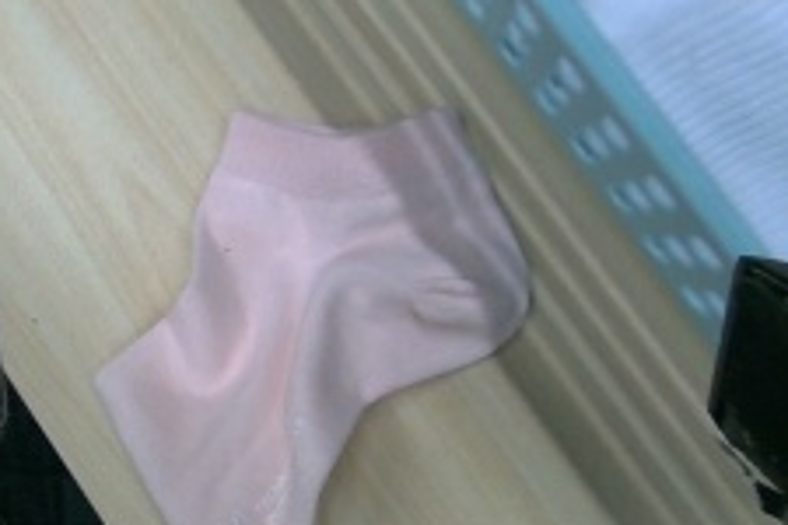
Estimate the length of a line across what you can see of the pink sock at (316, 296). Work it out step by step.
Actual span ≈ 13.8 cm
Opposite edges: (155, 501), (457, 119)
Span in pixels = √((457 - 155)² + (501 - 119)²) = 487 px
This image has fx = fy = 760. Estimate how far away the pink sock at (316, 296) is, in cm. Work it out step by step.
Depth = focal length · actual span / span in pixels = 760 · 13.8 / 487 = 21.5 cm
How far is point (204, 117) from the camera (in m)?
0.221
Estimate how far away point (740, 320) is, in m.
0.085
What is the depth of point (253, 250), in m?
0.217
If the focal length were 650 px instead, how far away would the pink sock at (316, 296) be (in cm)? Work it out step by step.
Depth = focal length · actual span / span in pixels = 650 · 13.8 / 487 = 18.4 cm
